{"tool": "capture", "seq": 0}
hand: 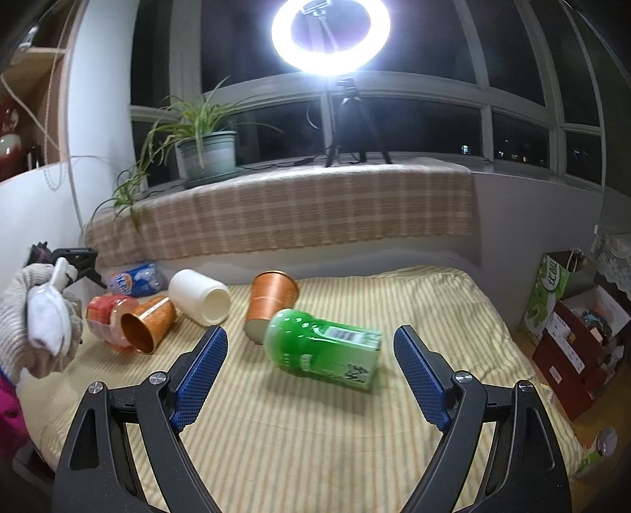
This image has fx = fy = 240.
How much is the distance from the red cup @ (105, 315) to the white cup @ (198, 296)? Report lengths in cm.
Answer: ~16.7 cm.
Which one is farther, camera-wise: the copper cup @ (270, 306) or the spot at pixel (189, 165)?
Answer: The spot at pixel (189, 165).
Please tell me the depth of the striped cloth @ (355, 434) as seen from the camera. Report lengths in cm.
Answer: ~17.8 cm.
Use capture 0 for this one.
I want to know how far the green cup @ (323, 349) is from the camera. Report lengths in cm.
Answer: ~22.1 cm.
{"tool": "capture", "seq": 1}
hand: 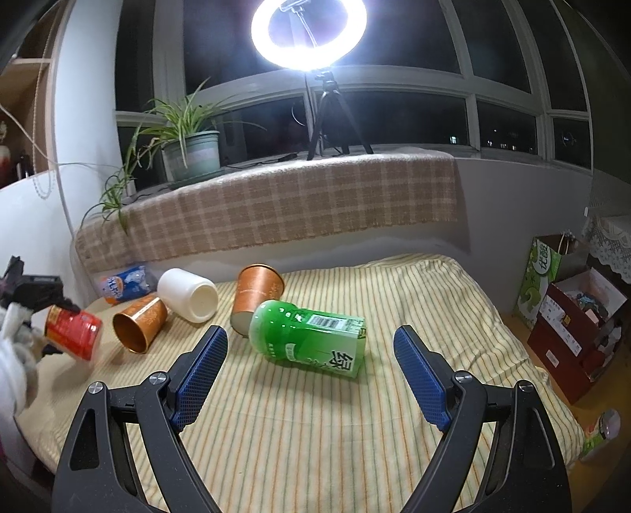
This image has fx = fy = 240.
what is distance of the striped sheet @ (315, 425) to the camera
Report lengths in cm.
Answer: ~18.4 cm.
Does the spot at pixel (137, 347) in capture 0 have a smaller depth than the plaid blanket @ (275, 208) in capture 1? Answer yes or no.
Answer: Yes.
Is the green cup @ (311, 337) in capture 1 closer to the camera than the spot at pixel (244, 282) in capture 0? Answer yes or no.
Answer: Yes.
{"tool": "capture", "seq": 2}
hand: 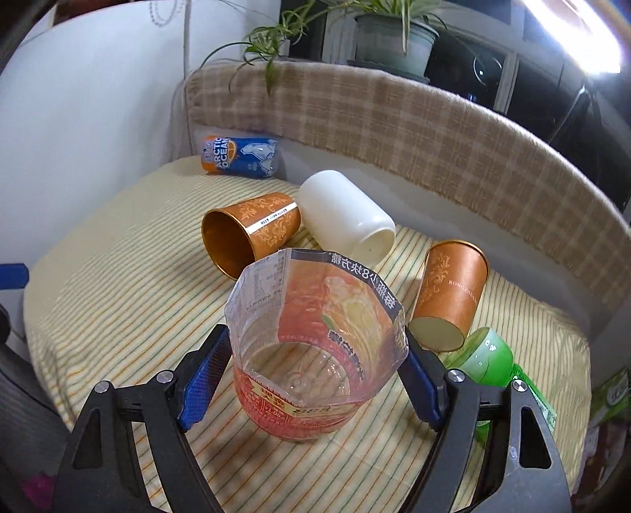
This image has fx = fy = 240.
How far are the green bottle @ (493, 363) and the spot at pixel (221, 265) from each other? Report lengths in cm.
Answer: ~24.9 cm.
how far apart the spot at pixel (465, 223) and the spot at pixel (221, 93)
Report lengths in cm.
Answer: ~46.4 cm.
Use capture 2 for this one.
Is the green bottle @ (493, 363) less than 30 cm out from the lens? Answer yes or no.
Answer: Yes.
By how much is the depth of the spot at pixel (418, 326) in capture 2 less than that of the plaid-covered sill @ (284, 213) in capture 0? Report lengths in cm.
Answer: 23.6 cm.
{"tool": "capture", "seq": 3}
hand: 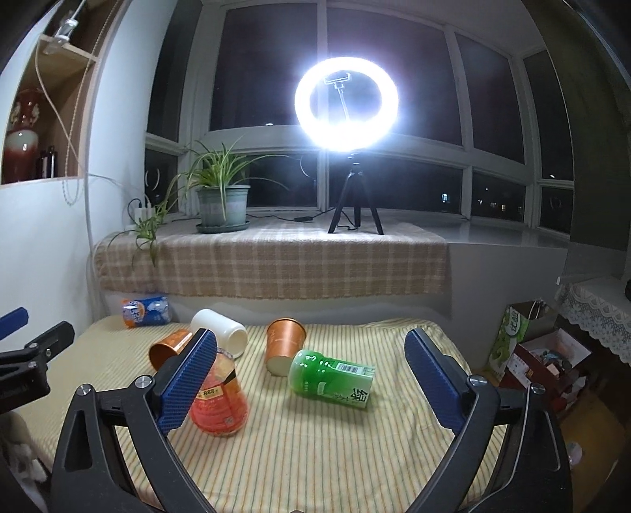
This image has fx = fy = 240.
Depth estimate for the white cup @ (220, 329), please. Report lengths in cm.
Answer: ~38.6 cm.
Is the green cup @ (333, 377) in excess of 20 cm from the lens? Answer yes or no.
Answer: Yes.
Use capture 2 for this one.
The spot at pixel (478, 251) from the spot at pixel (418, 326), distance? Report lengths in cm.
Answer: ~9.2 cm.
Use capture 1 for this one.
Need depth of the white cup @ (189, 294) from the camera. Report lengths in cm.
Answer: ~31.3 cm.
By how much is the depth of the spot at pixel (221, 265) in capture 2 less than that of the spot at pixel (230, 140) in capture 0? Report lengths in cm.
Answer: 27.2 cm.
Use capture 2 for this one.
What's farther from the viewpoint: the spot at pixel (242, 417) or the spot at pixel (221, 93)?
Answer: The spot at pixel (221, 93).
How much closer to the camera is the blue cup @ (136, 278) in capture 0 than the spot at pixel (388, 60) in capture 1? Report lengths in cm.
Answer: 42.5 cm.
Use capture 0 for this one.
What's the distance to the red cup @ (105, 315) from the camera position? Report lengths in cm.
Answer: ~26.3 cm.
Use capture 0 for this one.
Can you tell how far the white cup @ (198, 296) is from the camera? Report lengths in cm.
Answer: ~31.6 cm.
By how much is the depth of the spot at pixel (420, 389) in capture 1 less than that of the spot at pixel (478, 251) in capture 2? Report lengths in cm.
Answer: 10.8 cm.
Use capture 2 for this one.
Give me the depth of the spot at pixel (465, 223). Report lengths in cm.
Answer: ~27.9 cm.
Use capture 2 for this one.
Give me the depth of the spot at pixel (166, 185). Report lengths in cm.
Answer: ~35.0 cm.
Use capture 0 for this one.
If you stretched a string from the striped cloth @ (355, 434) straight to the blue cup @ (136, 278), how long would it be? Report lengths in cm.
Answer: ~50.4 cm.
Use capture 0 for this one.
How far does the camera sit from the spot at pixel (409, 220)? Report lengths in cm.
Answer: ~40.9 cm.
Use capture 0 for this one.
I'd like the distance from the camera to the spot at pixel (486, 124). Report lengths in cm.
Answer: ~91.1 cm.
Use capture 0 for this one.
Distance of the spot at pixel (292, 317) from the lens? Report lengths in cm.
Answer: ~25.2 cm.
